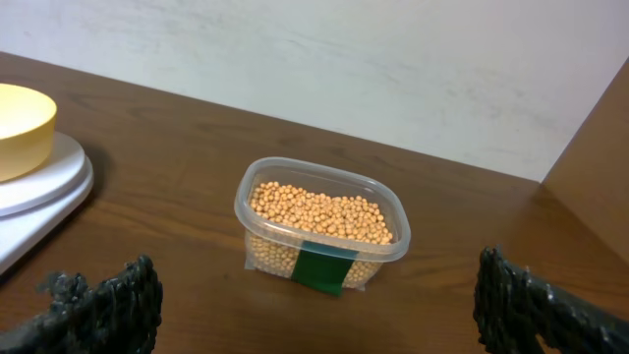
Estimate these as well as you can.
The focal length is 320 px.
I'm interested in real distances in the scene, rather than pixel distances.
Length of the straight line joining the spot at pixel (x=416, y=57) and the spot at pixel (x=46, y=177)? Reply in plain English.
The estimated distance from the spot at pixel (x=46, y=177) to the spot at pixel (x=416, y=57) is 545 mm.
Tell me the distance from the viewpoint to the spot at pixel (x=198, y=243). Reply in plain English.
The spot at pixel (x=198, y=243) has a depth from the camera of 310 mm.
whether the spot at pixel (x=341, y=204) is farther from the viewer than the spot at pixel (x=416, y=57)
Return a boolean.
False
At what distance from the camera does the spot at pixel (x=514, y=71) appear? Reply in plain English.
Measured from the camera, the spot at pixel (x=514, y=71) is 572 mm away.
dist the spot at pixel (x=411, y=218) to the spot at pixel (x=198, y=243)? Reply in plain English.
The spot at pixel (x=411, y=218) and the spot at pixel (x=198, y=243) are 271 mm apart.
